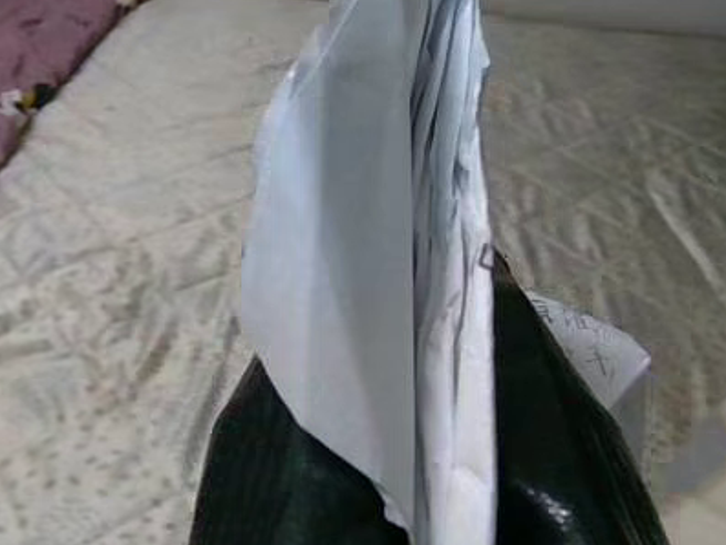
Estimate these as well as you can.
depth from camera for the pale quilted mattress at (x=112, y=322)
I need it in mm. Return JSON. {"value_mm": 645}
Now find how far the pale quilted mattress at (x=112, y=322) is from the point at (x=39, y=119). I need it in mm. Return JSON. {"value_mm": 391}
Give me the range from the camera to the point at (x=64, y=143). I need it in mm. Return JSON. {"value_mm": 862}
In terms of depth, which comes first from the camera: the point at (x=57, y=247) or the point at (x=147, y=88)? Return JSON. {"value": "point at (x=57, y=247)"}
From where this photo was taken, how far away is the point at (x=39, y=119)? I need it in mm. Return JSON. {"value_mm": 897}
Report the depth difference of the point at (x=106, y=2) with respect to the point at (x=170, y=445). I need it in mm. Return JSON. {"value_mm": 590}
